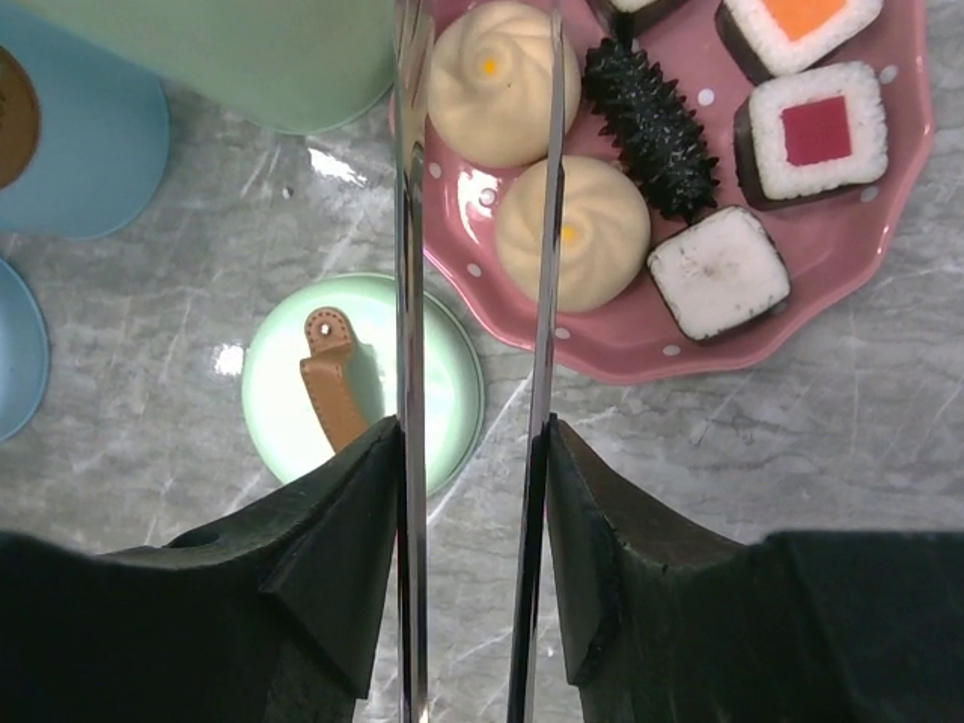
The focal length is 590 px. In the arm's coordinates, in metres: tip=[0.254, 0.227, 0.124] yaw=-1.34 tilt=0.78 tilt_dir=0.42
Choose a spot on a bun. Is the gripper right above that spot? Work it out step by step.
Bun: at (485, 83)
Where the gripper would land: (534, 371)
Offset right in the picture ≈ -0.011 m
Offset up in the picture ≈ 0.108 m
Picture right, in the arm's axes = (cos(yaw), sin(yaw)) = (cos(-1.34), sin(-1.34)) = (0.229, -0.973)
Picture up, in the arm's axes = (-sin(yaw), cos(yaw)) = (0.973, 0.229)
Move = offset right × picture right + offset up × picture up = -0.011 × (0.229, -0.973) + 0.108 × (0.973, 0.229) = (0.103, 0.035) m
Target = tip + move = (0.254, 0.227) + (0.103, 0.035) = (0.357, 0.262) m
Distance to move = √(0.103² + 0.035²) = 0.109 m
Lined up (within 0.02 m)? 0.109 ≥ 0.02, so no
